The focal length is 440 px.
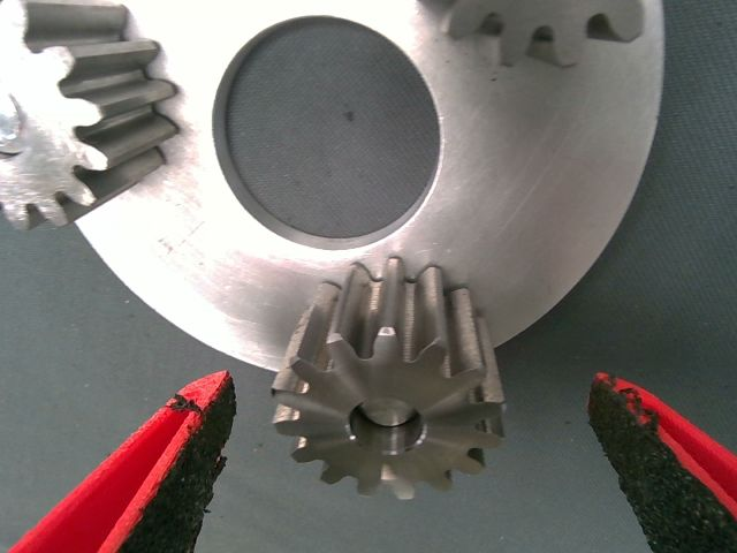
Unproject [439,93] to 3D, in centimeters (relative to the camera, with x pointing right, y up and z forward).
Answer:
(1.4, 3.9, 9.6)

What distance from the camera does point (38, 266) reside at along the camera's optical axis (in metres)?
0.13

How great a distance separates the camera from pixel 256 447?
16.5 centimetres

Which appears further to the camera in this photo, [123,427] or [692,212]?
[123,427]

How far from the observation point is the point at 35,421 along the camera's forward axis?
0.556ft

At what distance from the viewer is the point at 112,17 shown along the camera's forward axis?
0.09 meters

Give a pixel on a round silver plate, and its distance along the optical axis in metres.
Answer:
[541, 173], 0.102 metres

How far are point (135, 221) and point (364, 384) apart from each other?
0.07m

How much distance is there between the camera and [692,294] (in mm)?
122

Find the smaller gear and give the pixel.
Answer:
(386, 391)

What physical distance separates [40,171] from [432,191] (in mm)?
80

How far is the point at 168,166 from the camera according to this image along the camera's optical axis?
0.11 m

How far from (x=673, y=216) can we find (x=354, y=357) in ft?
0.29

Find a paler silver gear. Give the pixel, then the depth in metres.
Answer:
(86, 108), 0.074 metres

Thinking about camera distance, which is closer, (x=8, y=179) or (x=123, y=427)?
(x=8, y=179)

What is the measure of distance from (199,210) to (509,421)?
117mm

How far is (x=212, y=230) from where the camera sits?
11.5 cm

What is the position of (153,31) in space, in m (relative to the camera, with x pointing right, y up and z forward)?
(-0.046, 0.050, 0.091)

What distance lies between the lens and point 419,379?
0.289 ft

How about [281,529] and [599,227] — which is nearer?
[599,227]
